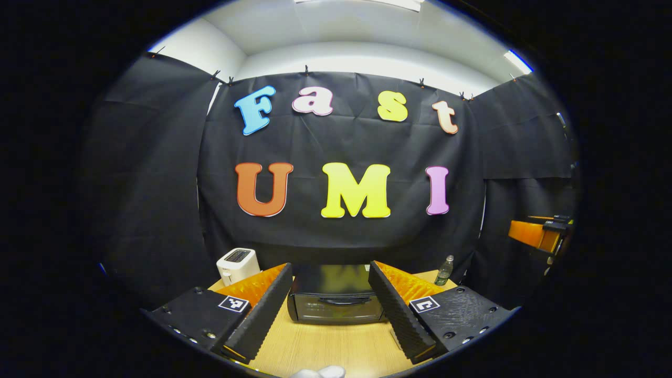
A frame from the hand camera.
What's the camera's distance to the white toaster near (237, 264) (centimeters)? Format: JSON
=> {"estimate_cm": 49.9}
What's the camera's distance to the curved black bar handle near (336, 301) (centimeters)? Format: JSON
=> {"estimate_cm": 34.7}
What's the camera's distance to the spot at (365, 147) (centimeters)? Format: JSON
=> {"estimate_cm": 80.2}
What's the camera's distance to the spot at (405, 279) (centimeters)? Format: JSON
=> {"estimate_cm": 10.4}
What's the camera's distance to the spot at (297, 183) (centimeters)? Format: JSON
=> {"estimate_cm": 78.4}
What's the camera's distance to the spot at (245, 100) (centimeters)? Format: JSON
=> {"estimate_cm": 75.8}
